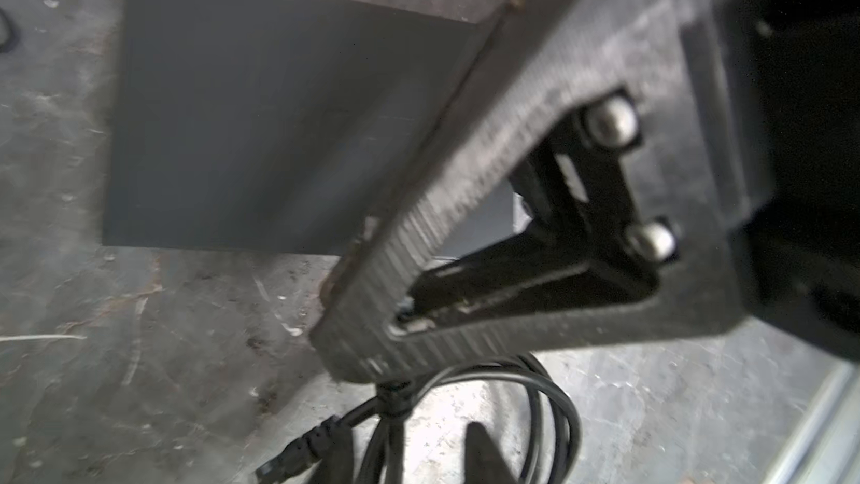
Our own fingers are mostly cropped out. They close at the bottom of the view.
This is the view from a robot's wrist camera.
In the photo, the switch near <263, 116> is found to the left of the gripper.
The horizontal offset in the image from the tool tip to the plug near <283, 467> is 4.8cm left.
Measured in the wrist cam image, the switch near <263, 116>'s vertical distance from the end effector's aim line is 7.0cm up.
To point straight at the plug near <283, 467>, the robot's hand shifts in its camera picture down.
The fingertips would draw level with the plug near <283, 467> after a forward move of 2.7cm.
